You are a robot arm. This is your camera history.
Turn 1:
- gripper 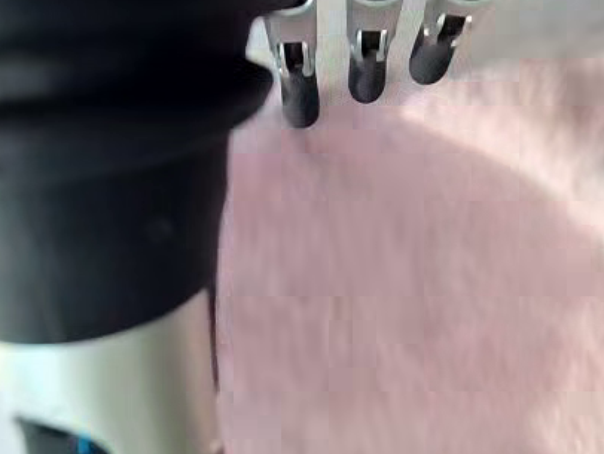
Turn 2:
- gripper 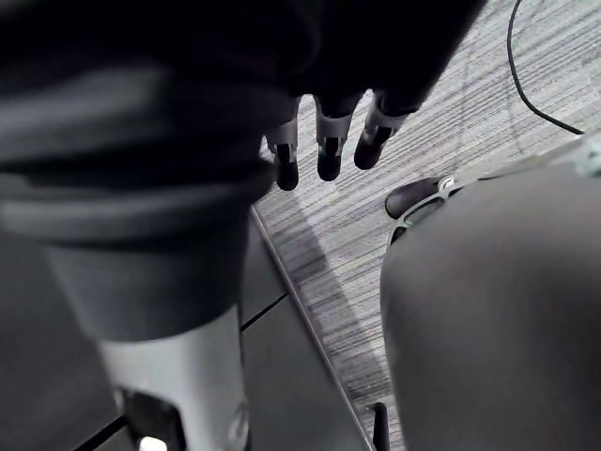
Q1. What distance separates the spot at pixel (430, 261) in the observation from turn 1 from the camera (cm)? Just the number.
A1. 19.1

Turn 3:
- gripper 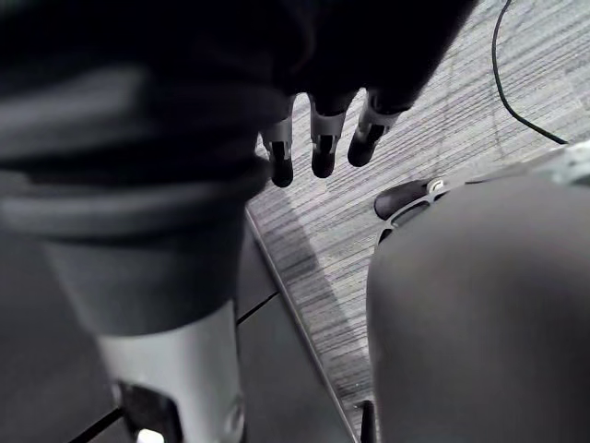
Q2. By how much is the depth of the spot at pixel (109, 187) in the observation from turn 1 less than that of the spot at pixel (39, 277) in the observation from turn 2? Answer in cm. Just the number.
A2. 7.7

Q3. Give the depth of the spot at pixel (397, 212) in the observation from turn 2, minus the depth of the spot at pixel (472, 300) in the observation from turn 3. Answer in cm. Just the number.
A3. 46.5

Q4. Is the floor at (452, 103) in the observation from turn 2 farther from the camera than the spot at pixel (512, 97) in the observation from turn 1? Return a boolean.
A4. True

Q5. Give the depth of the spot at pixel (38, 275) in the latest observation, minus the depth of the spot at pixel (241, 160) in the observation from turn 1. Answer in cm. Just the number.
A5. -5.6

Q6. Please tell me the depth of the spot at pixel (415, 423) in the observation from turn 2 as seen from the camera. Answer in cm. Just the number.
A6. 9.7

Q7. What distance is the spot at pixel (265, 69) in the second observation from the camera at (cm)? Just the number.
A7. 6.3

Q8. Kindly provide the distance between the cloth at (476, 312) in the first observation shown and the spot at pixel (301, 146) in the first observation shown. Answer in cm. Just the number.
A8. 10.4

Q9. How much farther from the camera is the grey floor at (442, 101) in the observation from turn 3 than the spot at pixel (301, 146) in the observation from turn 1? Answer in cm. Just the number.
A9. 35.9

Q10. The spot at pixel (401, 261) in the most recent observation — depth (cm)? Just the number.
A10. 15.9

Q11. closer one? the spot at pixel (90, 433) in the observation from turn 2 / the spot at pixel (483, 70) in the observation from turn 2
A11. spot at pixel (90, 433) in the observation from turn 2

